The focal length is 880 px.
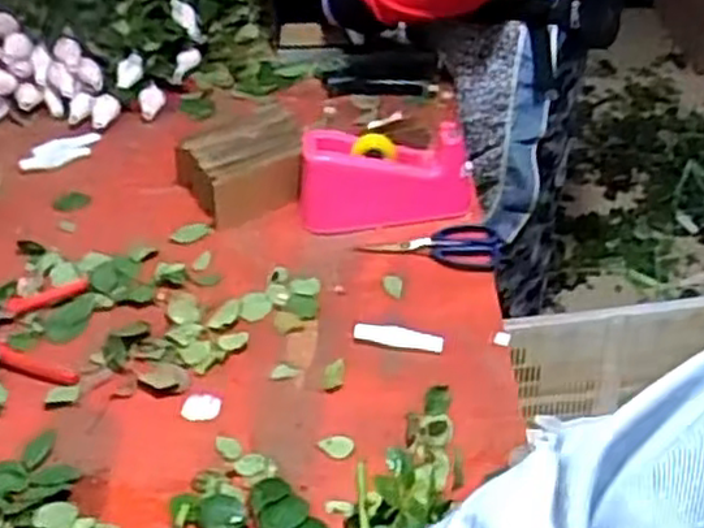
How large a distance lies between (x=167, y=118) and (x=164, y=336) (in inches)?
18.75

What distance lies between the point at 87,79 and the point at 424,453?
86.0cm

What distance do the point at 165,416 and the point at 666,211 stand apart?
203.2 centimetres

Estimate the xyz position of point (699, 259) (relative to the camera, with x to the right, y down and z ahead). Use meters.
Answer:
(0.944, -0.012, 2.321)

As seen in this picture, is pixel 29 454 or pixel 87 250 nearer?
pixel 29 454

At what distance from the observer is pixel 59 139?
1275 millimetres

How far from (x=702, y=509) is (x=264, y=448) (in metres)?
0.58

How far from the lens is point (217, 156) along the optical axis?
42.77 inches

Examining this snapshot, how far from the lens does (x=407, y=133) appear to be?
3.689 feet

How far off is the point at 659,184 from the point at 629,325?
120.8 cm

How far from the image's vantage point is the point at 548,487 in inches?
14.28

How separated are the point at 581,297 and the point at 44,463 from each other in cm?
170.3

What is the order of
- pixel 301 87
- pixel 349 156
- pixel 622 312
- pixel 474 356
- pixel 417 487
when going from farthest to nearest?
pixel 622 312 → pixel 301 87 → pixel 349 156 → pixel 474 356 → pixel 417 487

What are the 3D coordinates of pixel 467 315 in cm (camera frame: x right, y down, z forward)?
(12.7, 5.7, 96.1)

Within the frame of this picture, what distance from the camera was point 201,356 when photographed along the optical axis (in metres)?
0.92

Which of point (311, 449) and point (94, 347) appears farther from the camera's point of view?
point (94, 347)

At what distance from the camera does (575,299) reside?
2284mm

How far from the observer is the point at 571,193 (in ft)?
8.67

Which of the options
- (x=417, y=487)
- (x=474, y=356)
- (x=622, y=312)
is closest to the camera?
(x=417, y=487)

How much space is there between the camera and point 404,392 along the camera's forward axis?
86.4 centimetres

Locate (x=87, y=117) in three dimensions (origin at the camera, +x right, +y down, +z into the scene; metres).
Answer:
(-0.381, -0.212, 1.313)

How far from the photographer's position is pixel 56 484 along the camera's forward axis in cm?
79.9

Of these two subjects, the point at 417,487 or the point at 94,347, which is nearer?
the point at 417,487
